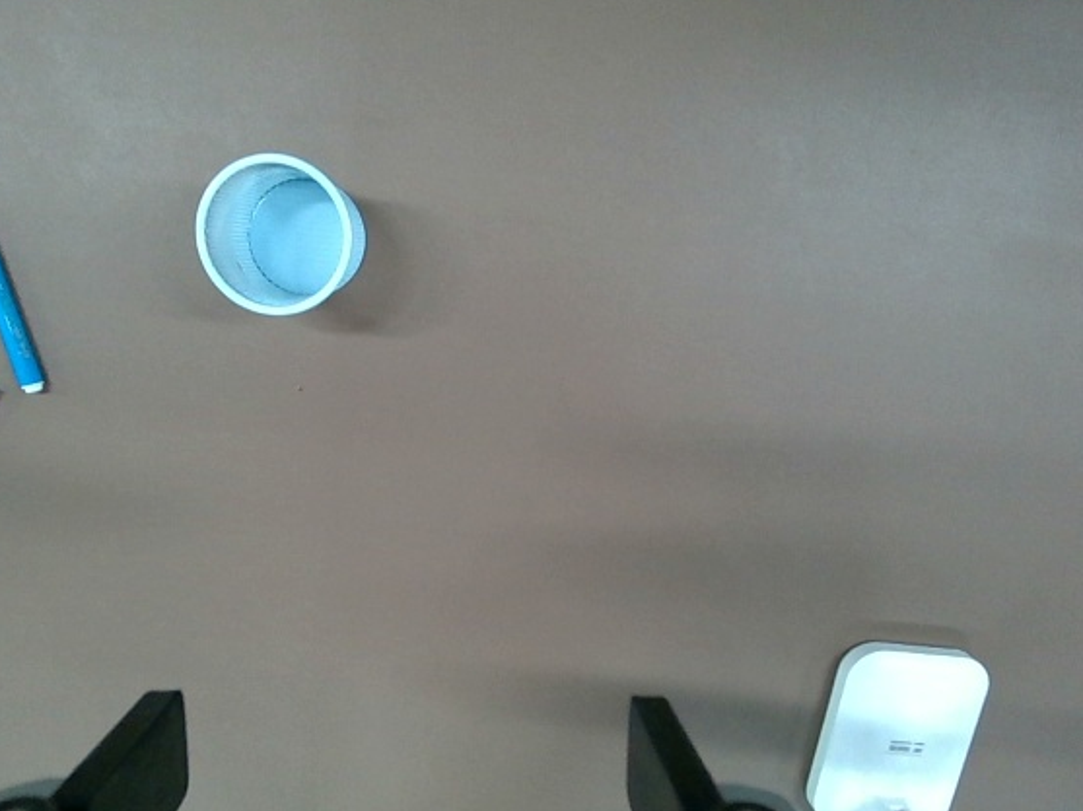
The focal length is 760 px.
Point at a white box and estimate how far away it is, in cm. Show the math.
Location: (901, 738)
Endpoints: (821, 718), (968, 757)
Size in the image = √((968 - 821)² + (757 - 718)²) = 152 px
Physical size ≈ 12.8 cm
Depth = focal length · physical size / size in the image = 760 · 12.8 / 152 = 64.0 cm
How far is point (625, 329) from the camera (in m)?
0.543
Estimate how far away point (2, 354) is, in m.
0.541
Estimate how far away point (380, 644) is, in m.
0.603
